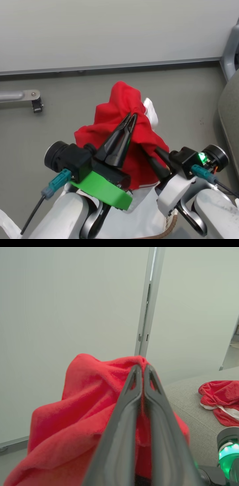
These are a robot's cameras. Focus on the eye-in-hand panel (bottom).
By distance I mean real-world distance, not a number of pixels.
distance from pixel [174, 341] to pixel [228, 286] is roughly 56.9 cm
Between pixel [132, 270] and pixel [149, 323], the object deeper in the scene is pixel [149, 323].
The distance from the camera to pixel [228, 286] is 99.4 cm.
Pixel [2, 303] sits 48.8 cm from the camera.
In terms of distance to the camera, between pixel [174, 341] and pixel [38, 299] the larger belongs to pixel [174, 341].
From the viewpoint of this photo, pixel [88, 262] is 55.4 cm away.
